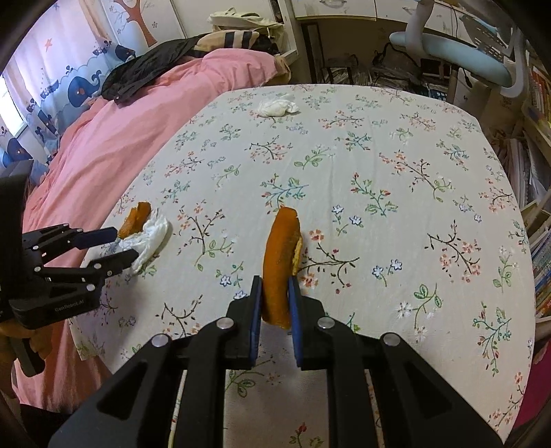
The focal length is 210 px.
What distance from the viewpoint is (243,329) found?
0.232ft

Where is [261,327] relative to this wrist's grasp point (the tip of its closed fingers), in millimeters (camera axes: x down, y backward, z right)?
(24, 5, -10)

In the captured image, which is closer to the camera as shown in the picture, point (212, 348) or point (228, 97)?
point (212, 348)

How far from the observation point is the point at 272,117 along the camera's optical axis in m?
0.272

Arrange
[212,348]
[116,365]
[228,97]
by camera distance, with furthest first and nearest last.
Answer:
[228,97] → [116,365] → [212,348]

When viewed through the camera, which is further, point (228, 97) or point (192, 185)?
point (228, 97)

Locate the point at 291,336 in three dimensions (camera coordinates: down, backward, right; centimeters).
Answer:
(6.4, -11.8, 1.0)

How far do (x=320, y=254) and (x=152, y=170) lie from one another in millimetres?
265

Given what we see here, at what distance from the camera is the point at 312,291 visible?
0.430 feet

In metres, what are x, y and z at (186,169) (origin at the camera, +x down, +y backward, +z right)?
(-0.078, -0.243, -0.113)

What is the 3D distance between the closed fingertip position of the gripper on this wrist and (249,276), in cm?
2.7

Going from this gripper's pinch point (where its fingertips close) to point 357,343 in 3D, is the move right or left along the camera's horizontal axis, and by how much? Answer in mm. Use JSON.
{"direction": "right", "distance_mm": 26}

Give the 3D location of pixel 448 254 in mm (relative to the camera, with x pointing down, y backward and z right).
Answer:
(17, -117, 128)

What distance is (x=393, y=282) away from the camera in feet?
0.394

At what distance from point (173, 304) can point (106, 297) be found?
0.317ft

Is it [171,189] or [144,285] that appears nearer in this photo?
[144,285]

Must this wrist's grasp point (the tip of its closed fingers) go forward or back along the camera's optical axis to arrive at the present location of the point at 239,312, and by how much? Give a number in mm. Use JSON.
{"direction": "back", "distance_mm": 48}

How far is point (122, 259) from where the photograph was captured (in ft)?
0.501

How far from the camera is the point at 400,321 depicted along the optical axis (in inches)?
4.12

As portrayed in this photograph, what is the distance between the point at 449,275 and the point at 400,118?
0.729 feet

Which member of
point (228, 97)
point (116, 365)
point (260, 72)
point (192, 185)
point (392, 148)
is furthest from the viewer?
point (260, 72)

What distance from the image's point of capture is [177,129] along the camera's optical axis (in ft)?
1.076

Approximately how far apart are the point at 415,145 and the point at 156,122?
0.425m

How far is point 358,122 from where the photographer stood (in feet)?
0.748

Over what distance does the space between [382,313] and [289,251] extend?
0.071 meters

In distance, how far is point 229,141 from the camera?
258 mm

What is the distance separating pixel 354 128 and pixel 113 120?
54.9 centimetres
